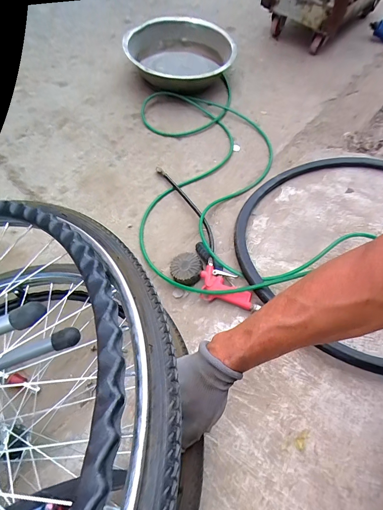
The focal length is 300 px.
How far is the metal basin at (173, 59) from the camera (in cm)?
103.2
